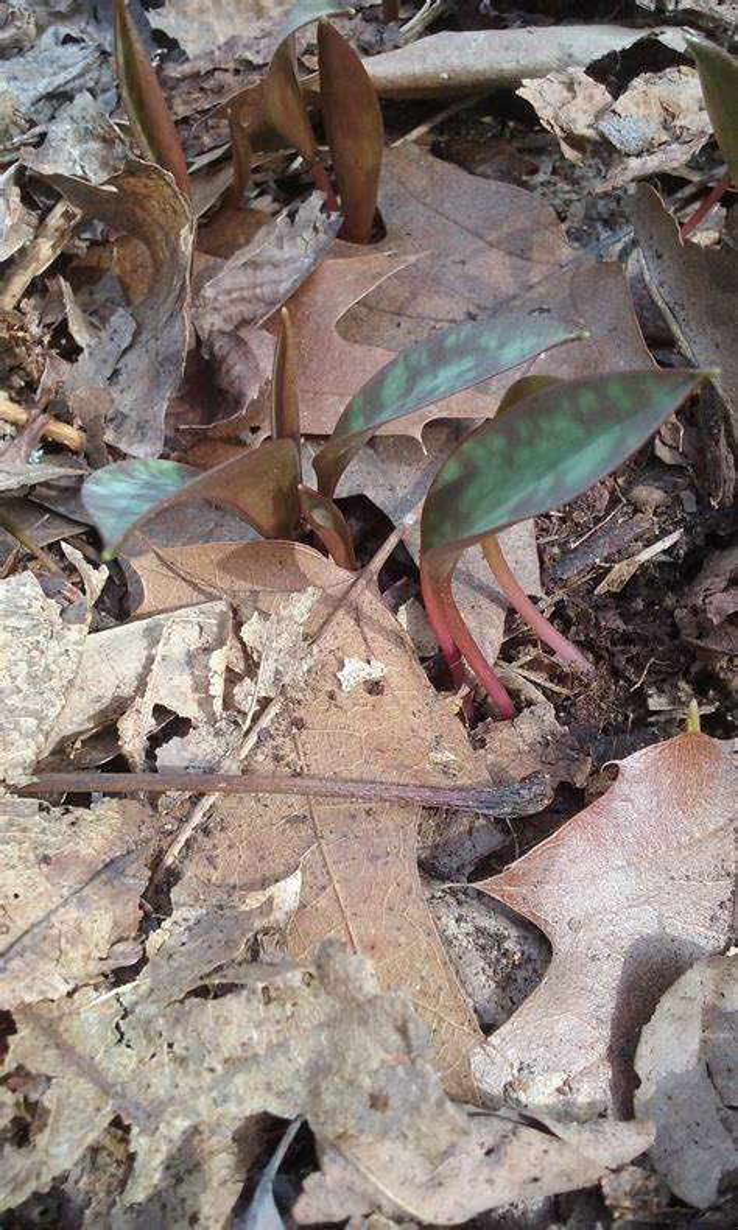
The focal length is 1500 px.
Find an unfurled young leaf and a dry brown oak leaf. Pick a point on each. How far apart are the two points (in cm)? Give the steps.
Unfurled young leaf: at (530, 486), depth ≈ 26.2 cm
Dry brown oak leaf: at (344, 748), depth ≈ 30.1 cm
Gap across the image ≈ 5.9 cm
Depth gap = 30.1 − 26.2 = 3.9 cm
Straight-line distance = √(gap across the image² + depth gap²) = √(5.9² + 3.9²) = 7.1 cm
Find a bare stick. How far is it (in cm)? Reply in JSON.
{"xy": [310, 787], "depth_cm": 29.5}
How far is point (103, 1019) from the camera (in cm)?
26.9
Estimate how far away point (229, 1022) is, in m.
0.27
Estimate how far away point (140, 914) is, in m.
0.28
